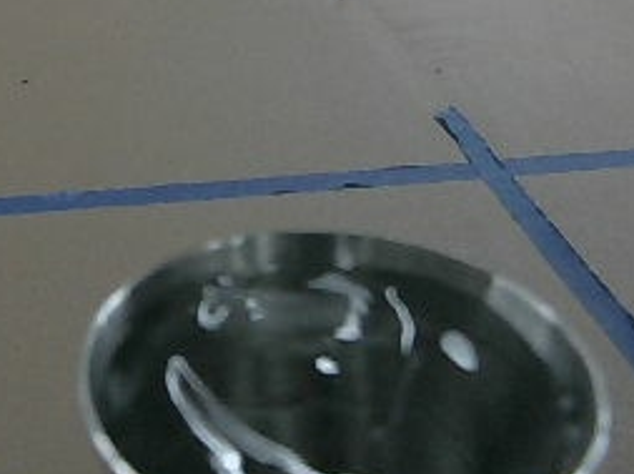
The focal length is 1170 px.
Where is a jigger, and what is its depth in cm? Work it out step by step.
Pixel: (344, 425)
Edges: (109, 466), (595, 466)
Apparent size = 595 − 109 = 486 px
True size ≈ 6.3 cm
Distance = focal length × true size / apparent size = 1170 × 6.3 / 486 = 15.2 cm
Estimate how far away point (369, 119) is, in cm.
40.6
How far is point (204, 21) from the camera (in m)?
0.476
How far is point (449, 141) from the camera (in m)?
0.393
